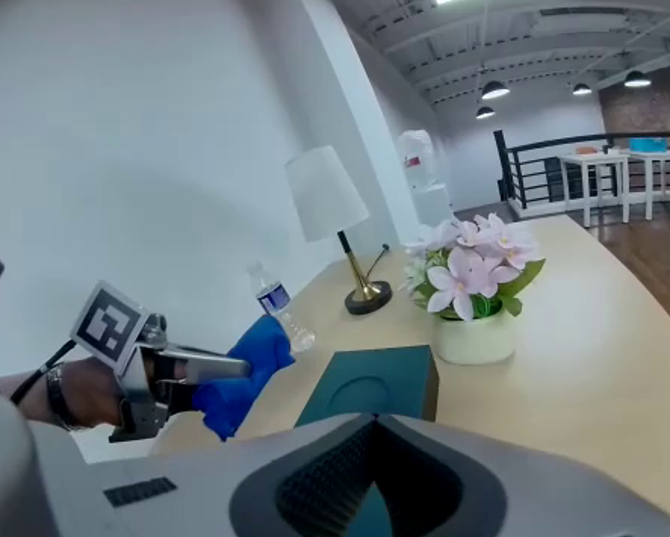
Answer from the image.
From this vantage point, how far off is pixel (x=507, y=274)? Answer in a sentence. Measured from the camera, pixel (x=507, y=274) is 20.2 centimeters away.
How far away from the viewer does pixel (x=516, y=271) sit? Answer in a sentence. In camera coordinates, pixel (x=516, y=271) has a depth of 19.9 centimeters.
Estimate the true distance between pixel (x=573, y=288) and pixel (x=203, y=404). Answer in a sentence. The actual distance between pixel (x=573, y=288) and pixel (x=203, y=404) is close to 60.1 centimeters.
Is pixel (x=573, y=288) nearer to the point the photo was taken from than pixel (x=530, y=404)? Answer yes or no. no
